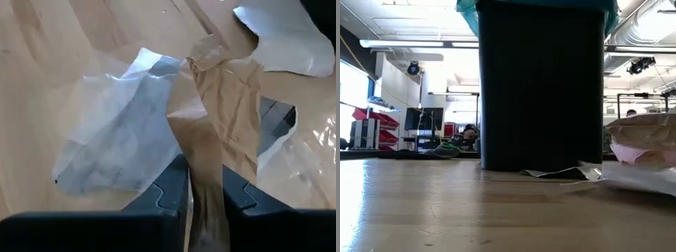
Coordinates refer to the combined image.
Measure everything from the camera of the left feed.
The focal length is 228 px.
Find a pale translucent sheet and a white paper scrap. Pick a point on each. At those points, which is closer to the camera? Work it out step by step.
Pale translucent sheet: pixel (114, 129), depth ≈ 15.2 cm
White paper scrap: pixel (289, 38), depth ≈ 18.8 cm
Compare the depths: 15.2 < 18.8
Closer to the camera: pale translucent sheet
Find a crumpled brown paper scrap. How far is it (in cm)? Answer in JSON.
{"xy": [219, 105], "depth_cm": 12.2}
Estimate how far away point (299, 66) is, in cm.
18.1
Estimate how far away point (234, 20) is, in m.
0.195
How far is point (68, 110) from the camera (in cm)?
15.7
